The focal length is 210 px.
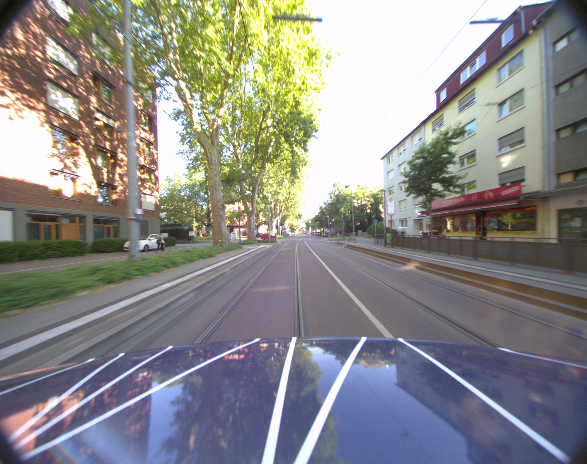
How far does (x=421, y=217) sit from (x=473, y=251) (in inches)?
722

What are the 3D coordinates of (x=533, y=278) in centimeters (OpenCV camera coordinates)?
(652, 119, 563)

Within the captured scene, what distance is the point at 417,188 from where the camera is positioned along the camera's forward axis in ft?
59.7

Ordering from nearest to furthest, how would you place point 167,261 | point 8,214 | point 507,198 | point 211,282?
1. point 211,282
2. point 167,261
3. point 8,214
4. point 507,198

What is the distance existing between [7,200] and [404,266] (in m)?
21.6

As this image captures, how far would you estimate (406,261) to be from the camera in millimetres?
8995

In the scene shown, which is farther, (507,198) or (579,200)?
(507,198)

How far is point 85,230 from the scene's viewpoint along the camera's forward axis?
53.2ft

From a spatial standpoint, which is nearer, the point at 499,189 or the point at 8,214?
the point at 8,214

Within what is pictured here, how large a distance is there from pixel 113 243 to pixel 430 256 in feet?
72.7

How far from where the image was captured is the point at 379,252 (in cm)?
1234

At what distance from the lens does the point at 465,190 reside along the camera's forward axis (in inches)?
786

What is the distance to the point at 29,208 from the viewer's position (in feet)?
41.8

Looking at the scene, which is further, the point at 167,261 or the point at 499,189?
the point at 499,189

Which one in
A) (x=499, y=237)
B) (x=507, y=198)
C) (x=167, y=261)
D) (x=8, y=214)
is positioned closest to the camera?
(x=167, y=261)

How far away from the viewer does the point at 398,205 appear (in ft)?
107

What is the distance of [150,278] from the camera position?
6540 millimetres

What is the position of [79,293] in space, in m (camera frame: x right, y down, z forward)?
(-4.74, 1.30, 4.54)

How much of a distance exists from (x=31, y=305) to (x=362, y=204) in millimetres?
64985

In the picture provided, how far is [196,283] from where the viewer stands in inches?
222

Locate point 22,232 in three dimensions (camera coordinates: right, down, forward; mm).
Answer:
(-16380, -109, 12431)

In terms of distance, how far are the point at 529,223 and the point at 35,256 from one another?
3168 cm

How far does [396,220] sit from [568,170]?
20989 millimetres
